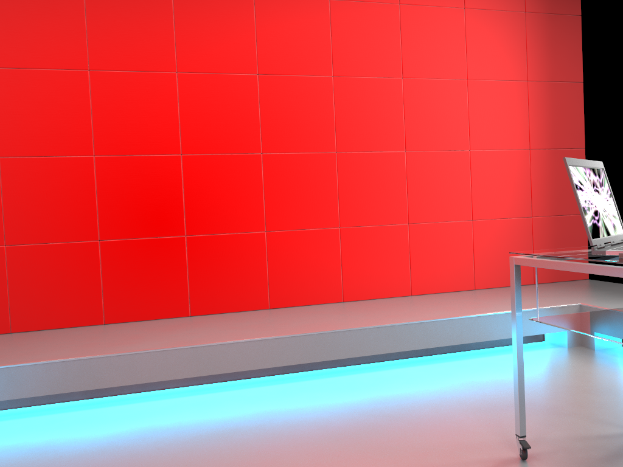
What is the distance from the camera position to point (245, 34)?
11.1 ft

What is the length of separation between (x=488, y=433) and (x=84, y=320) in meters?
2.32

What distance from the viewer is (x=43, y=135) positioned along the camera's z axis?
3.10 m

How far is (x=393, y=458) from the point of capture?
72.7 inches

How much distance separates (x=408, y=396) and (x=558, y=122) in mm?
2642

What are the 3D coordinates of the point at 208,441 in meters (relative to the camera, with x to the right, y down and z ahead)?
(-0.39, 0.79, 2.06)

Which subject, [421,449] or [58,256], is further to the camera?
[58,256]

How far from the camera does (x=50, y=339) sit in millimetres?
2856

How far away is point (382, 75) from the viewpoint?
12.0 ft

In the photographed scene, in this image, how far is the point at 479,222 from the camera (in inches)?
153

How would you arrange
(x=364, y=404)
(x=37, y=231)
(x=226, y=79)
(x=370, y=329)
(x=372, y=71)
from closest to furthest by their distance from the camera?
1. (x=364, y=404)
2. (x=370, y=329)
3. (x=37, y=231)
4. (x=226, y=79)
5. (x=372, y=71)

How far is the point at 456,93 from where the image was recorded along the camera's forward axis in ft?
12.5

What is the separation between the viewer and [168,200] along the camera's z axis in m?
3.29

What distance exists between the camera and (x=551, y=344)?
3239mm

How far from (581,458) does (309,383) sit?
1286mm

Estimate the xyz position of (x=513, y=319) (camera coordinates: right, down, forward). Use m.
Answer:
(0.67, 0.29, 1.80)

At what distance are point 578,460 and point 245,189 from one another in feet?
7.64

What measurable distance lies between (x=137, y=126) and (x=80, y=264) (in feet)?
2.90

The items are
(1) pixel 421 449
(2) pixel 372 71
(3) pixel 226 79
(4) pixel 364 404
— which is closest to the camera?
(1) pixel 421 449

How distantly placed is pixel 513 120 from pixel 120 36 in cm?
272

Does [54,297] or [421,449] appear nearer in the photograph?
[421,449]

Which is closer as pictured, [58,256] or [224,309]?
[58,256]

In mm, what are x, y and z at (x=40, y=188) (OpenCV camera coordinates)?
(-1556, -257, 3097)
